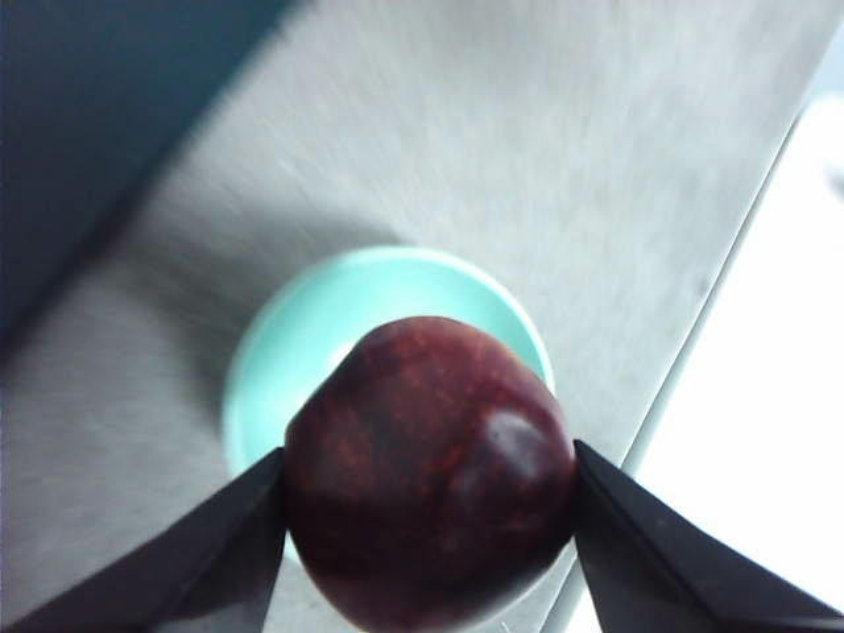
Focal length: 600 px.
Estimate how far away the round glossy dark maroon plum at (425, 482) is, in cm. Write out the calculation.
Actual size ≈ 5.1 cm
Endpoints: (321, 587), (533, 375)
Size in the image = sqrt((533 - 321)^2 + (587 - 375)^2) = 300 px
Depth = focal length * actual size / size in the image = 600 * 5.1 / 300 = 10.2 cm
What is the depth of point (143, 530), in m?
0.24
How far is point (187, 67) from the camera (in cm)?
26.5
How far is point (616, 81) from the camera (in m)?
0.33
